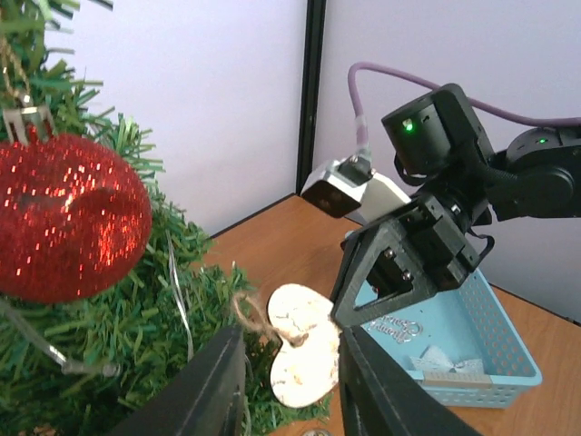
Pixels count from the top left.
<question>The spot at (211, 192) closer than the spot at (38, 14)?</question>
<answer>nope</answer>
<question>The spot at (462, 149) closer than the spot at (296, 123)?</question>
<answer>yep</answer>
<question>The spot at (177, 306) closer than the spot at (325, 341)?</question>
<answer>yep</answer>
<question>Give the depth of the spot at (237, 67) relative to the camera. Use inches.</question>
<answer>I'd estimate 26.6 inches.</answer>
<question>Estimate the true distance between the spot at (38, 14) and the spot at (462, 149). Use inches.</question>
<answer>Around 11.4 inches.</answer>
